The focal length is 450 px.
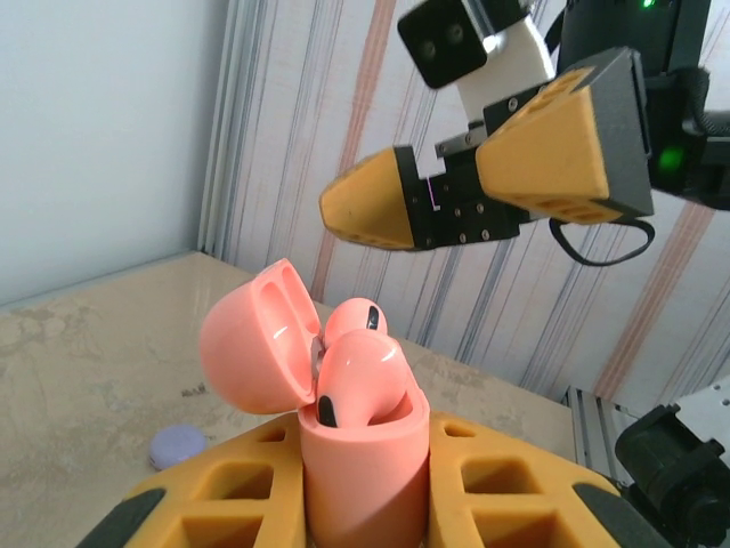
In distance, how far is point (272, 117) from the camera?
819mm

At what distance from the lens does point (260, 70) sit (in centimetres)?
80.3

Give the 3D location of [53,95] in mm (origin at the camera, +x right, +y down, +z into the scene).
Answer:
(-421, -243, 604)

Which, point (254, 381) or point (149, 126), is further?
point (149, 126)

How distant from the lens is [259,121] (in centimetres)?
83.0

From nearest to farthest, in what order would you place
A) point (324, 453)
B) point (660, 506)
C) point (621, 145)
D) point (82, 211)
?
point (324, 453), point (621, 145), point (660, 506), point (82, 211)

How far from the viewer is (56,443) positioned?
400 millimetres

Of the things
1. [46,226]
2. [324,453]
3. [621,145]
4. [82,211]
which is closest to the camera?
[324,453]

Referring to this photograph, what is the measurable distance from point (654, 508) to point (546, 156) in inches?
15.58

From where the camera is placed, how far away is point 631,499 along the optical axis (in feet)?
1.32

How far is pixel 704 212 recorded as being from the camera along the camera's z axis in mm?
612

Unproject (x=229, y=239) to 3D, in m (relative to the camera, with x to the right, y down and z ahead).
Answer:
(-0.270, -0.071, 0.921)

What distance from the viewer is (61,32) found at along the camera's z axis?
1.915ft

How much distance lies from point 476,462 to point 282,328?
0.124ft

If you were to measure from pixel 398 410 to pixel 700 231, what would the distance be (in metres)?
0.73

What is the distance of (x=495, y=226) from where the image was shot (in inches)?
9.27

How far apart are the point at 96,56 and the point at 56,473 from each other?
0.56 m

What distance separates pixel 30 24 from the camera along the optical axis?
21.66 inches

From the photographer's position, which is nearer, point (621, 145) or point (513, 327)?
point (621, 145)

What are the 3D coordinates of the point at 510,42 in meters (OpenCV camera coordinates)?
(0.072, -0.111, 0.213)

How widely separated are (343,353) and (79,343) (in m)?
0.58

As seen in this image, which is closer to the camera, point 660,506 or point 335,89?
point 660,506

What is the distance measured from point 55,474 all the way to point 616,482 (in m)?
0.60
